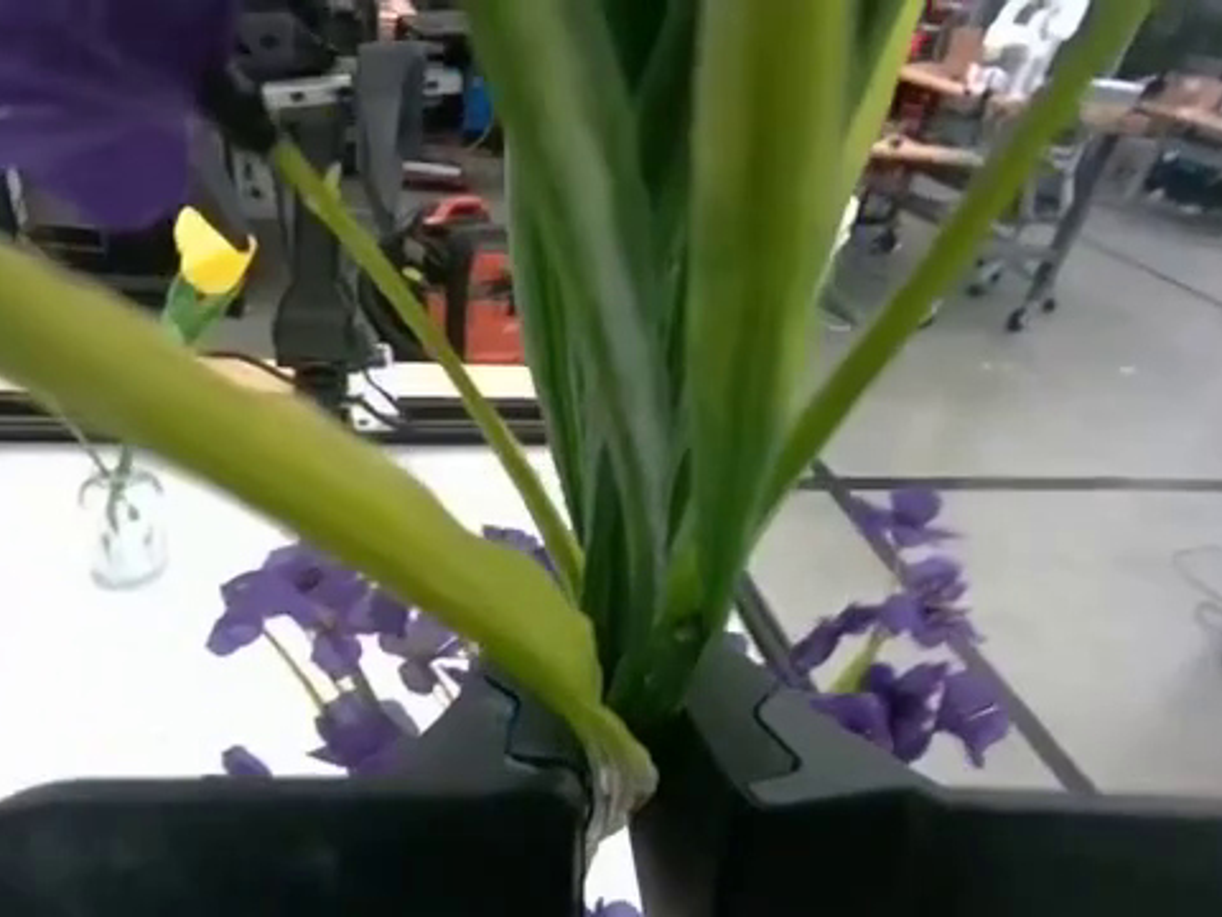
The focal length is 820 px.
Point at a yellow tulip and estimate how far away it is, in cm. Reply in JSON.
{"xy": [215, 263], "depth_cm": 50.2}
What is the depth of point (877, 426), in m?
2.922
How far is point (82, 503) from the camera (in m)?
0.625
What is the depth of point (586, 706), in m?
0.068
